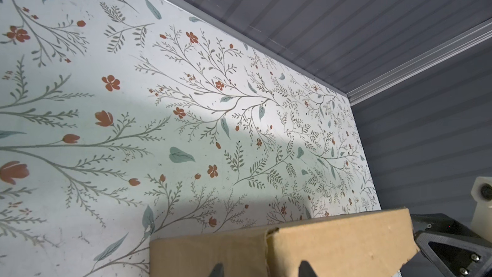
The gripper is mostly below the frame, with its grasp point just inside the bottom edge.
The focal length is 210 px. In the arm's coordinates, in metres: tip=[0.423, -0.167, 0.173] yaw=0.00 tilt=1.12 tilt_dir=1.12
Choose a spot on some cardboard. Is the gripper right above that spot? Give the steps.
Cardboard: at (358, 248)
Going straight down, the gripper lands at: (254, 275)
Offset right in the picture ≈ 0.095 m
Offset up in the picture ≈ 0.015 m
Picture right, in the arm's axes = (cos(yaw), sin(yaw)) = (cos(0.00), sin(0.00)) = (1.000, 0.000)
Picture up, in the arm's axes = (-sin(yaw), cos(yaw)) = (0.000, 1.000)
Move = offset right × picture right + offset up × picture up = 0.095 × (1.000, 0.000) + 0.015 × (0.000, 1.000) = (0.095, 0.015) m
Target = tip + move = (0.423, -0.167) + (0.095, 0.015) = (0.518, -0.152) m
Length of the move = √(0.095² + 0.015²) = 0.096 m
Lined up (within 0.02 m)? 0.096 ≥ 0.02, so no
